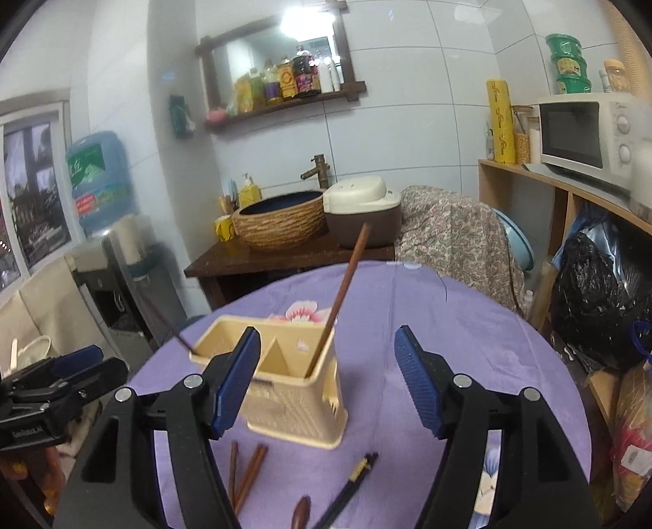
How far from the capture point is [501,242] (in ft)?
2.285

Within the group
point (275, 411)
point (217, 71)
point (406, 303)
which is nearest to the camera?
point (275, 411)

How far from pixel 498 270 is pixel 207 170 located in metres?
1.308

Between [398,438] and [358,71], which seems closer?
[398,438]

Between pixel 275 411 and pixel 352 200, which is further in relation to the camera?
pixel 352 200

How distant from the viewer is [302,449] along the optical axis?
259 millimetres

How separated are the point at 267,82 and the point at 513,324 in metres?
1.207

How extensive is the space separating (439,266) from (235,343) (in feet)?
2.045

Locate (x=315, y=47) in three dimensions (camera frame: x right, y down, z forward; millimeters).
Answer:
(-49, -994, 867)

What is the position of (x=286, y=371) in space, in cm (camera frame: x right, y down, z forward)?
(-4.6, 12.4, 27.8)

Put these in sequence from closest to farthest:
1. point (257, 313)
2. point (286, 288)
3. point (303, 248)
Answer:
point (257, 313) < point (286, 288) < point (303, 248)

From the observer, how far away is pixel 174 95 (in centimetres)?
78.9

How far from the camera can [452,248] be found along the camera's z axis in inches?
27.55

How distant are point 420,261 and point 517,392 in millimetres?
532

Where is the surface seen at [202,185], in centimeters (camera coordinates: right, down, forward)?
(-57.7, -36.7, 106.4)

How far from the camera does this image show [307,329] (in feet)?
0.824

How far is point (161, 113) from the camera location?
74.6 cm

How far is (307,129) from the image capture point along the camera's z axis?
1.054m

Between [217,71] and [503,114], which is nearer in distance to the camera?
[503,114]

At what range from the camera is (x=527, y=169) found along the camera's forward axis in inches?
24.69

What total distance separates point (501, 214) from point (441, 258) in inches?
16.76

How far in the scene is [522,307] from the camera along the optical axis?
0.750m
